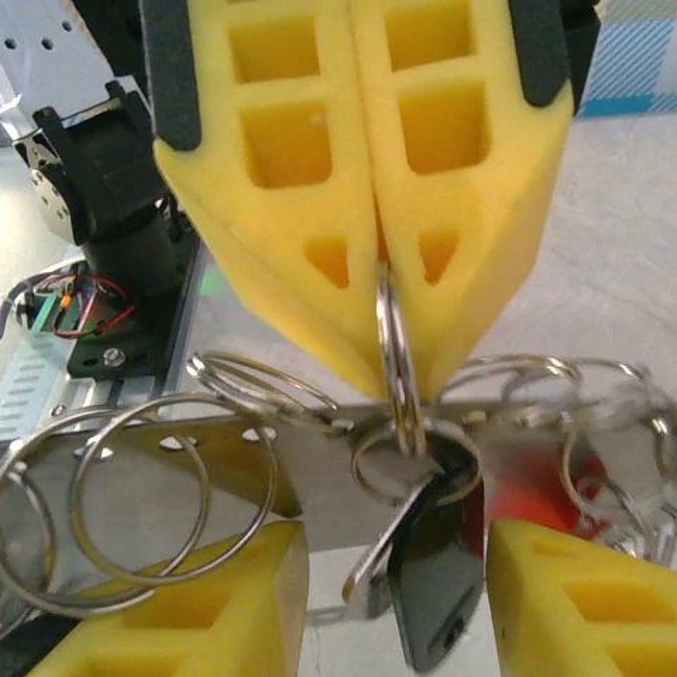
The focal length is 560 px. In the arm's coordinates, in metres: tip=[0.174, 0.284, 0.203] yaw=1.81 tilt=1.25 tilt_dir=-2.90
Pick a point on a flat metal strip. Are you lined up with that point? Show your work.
Flat metal strip: at (298, 444)
Going straight down, the gripper lands at: (397, 549)
Offset right in the image ~ -0.014 m
Offset up in the image ~ 0.005 m
Image right, in the arm's axes = (cos(yaw), sin(yaw)) = (cos(1.81), sin(1.81)) = (-0.237, 0.972)
Image up, in the arm's axes = (-sin(yaw), cos(yaw)) = (-0.972, -0.237)
Move = offset right * image right + offset up * image up = -0.014 * (-0.237, 0.972) + 0.005 * (-0.972, -0.237) = (-0.002, -0.015) m
New position = tip + move = (0.174, 0.284) + (-0.002, -0.015) = (0.172, 0.269) m
Distance to move = sqrt((-0.002)**2 + (-0.015)**2) = 0.015 m
Lined up (within 0.02 m)? 0.015 < 0.02, so yes
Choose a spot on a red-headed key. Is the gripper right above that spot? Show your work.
Red-headed key: at (525, 512)
Going straight down, the gripper lands at: (397, 549)
Offset right in the image ~ 0.022 m
Offset up in the image ~ 0.006 m
Image right, in the arm's axes = (cos(yaw), sin(yaw)) = (cos(1.81), sin(1.81)) = (-0.237, 0.972)
Image up, in the arm's axes = (-sin(yaw), cos(yaw)) = (-0.972, -0.237)
Move = offset right * image right + offset up * image up = 0.022 * (-0.237, 0.972) + 0.006 * (-0.972, -0.237) = (-0.011, 0.020) m
New position = tip + move = (0.174, 0.284) + (-0.011, 0.020) = (0.163, 0.304) m
Distance to move = sqrt((-0.011)**2 + 0.020**2) = 0.023 m
Lined up (within 0.02 m)? 0.023 >= 0.02, so no
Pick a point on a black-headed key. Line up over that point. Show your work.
Black-headed key: at (437, 566)
Going straight down, the gripper lands at: (397, 549)
Offset right in the image ~ 0.006 m
Offset up in the image ~ -0.005 m
Image right, in the arm's axes = (cos(yaw), sin(yaw)) = (cos(1.81), sin(1.81)) = (-0.237, 0.972)
Image up, in the arm's axes = (-sin(yaw), cos(yaw)) = (-0.972, -0.237)
Move = offset right * image right + offset up * image up = 0.006 * (-0.237, 0.972) + (-0.005) * (-0.972, -0.237) = (0.003, 0.007) m
New position = tip + move = (0.174, 0.284) + (0.003, 0.007) = (0.177, 0.291) m
Distance to move = sqrt(0.003**2 + 0.007**2) = 0.008 m
Lined up already (within 0.02 m)? 0.008 < 0.02, so yes
